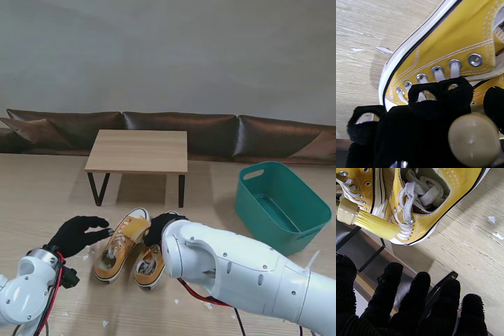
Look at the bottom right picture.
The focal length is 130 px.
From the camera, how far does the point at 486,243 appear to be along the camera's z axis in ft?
0.600

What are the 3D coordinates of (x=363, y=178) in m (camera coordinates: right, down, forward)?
(-0.082, -0.107, 0.175)

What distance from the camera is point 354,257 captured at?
525 millimetres

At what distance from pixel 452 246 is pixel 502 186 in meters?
0.123

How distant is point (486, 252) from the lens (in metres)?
0.196

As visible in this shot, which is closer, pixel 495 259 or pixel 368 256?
pixel 495 259

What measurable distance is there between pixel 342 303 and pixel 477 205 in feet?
0.509

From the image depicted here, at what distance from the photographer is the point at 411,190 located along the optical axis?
0.111 meters

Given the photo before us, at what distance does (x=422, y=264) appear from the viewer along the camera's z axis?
0.388 metres

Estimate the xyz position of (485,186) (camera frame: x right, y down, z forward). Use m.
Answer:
(0.058, -0.060, 0.132)

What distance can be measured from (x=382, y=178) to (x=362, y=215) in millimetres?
93

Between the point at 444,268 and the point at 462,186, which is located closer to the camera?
the point at 462,186

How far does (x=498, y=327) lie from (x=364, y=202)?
444 mm

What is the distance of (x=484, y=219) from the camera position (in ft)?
0.523

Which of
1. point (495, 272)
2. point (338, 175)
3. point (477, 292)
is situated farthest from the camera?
point (477, 292)

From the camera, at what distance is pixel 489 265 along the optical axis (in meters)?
0.212

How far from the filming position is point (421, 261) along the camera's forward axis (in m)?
0.376

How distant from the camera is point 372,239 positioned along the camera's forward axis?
0.568 m

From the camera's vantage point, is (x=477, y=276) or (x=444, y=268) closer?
(x=477, y=276)

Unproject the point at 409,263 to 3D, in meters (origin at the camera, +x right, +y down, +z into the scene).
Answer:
(-0.041, 0.043, 0.472)

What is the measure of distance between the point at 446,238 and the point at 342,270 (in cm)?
18.3

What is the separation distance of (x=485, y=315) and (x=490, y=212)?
12.48 inches

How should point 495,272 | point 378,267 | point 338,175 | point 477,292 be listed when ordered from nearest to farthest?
point 338,175, point 495,272, point 477,292, point 378,267
